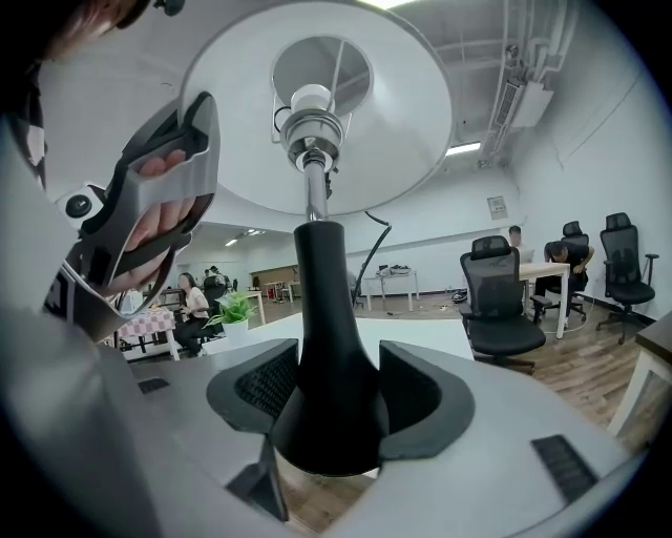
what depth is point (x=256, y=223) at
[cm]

It's 334.3 centimeters away.

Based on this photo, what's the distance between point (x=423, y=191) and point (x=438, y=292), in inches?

It's about 104.3 inches.

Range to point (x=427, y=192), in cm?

361.4 centimeters.

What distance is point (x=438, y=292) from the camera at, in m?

Estimated at 3.674 meters.

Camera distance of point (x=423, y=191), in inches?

About 144.2 inches from the camera.

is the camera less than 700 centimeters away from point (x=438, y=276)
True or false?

True.

